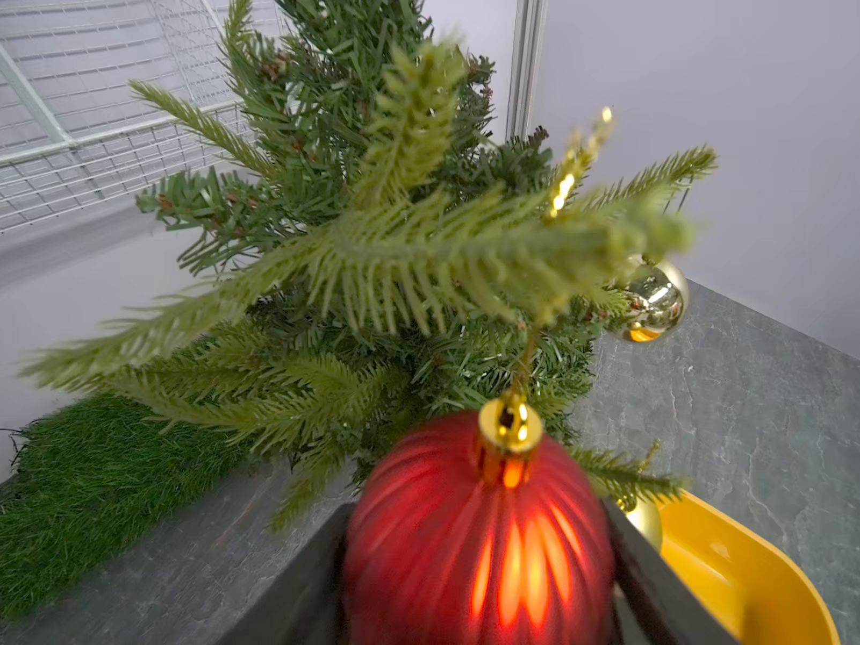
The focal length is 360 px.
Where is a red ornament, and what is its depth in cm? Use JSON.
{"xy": [479, 536], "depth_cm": 6.2}
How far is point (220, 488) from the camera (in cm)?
37.6
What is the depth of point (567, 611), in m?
0.06
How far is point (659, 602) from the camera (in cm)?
6.3
